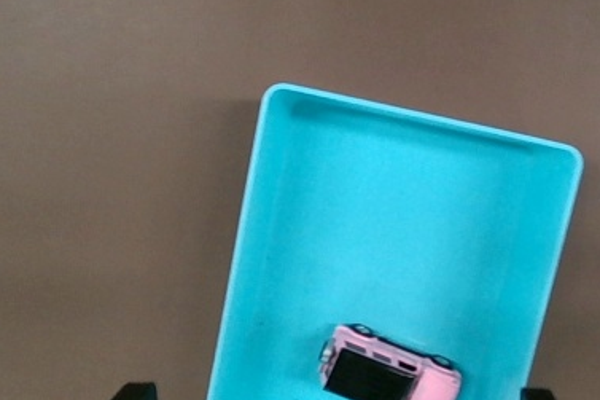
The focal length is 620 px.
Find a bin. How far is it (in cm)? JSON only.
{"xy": [397, 222], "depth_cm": 52.4}
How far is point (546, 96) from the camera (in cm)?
50.5
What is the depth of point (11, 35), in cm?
49.4
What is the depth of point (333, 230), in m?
0.524
